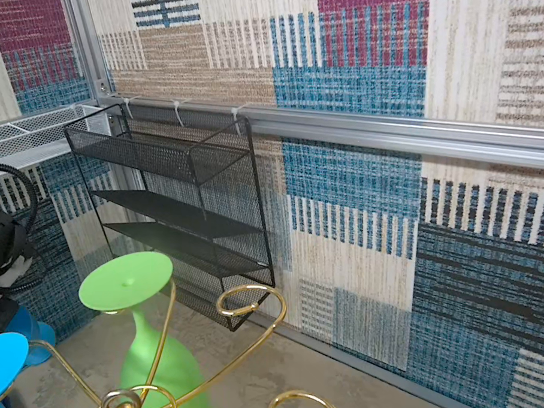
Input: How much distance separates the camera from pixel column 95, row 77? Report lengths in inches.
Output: Somewhere near 32.0 in.
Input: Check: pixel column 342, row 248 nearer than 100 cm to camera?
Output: Yes
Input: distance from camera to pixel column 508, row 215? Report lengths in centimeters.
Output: Estimated at 48.5 cm.
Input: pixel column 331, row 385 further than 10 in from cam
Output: Yes
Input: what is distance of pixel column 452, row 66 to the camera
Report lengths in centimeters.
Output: Pixel column 452, row 66 sits about 45.3 cm away.
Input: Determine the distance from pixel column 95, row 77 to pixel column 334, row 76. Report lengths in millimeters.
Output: About 521 mm, straight-line.
